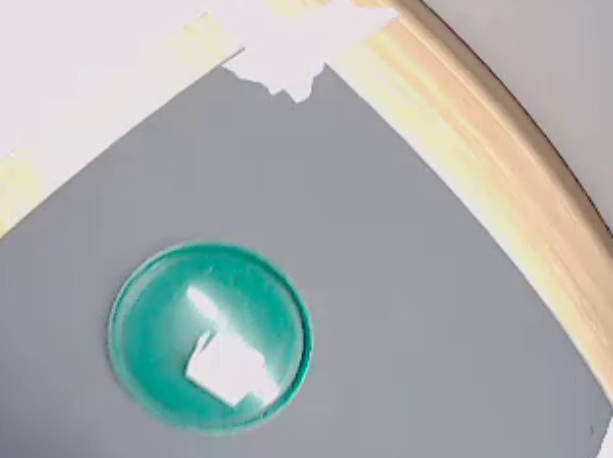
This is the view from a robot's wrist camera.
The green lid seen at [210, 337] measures 88 mm across.
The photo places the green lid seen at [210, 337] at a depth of 236 mm.
